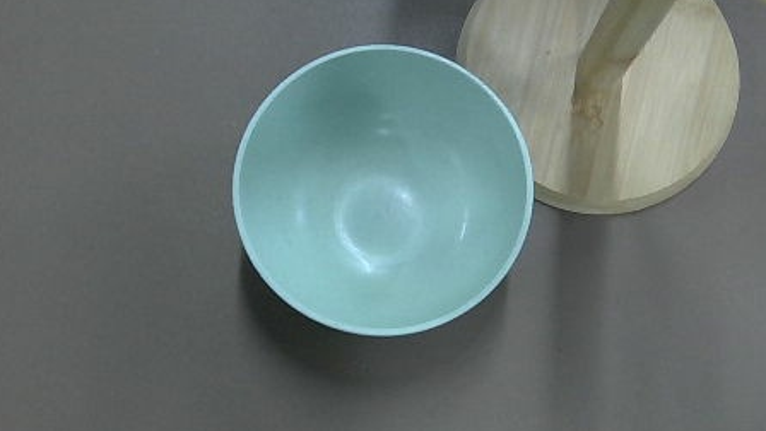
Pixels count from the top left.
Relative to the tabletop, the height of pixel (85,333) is 0 millimeters.
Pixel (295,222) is 23 millimeters above the tabletop.
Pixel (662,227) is 0 millimeters above the tabletop.
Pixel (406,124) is 23 millimeters above the tabletop.
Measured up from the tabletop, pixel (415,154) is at 16 millimeters.
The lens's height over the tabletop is 399 millimeters.
